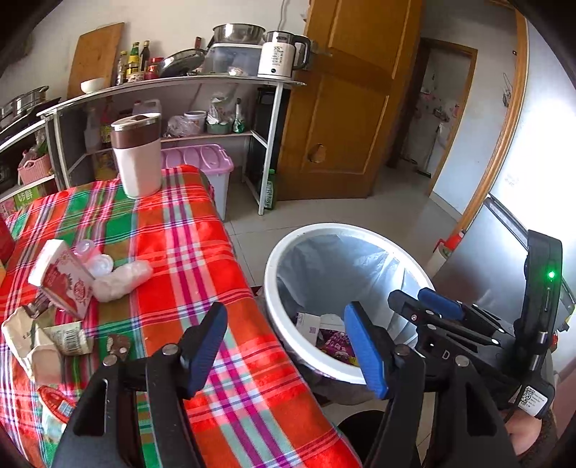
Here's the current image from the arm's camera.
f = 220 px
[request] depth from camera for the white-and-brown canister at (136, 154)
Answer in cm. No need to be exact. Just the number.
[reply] 26
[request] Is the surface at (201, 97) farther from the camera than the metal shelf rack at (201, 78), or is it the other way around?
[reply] surface at (201, 97)
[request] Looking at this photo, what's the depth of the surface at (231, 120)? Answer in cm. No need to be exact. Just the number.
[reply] 104
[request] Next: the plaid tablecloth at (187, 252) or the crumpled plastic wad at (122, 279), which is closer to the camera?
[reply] crumpled plastic wad
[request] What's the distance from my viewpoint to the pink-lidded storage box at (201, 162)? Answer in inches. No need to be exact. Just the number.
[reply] 35
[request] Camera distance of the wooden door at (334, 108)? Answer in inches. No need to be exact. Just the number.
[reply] 41
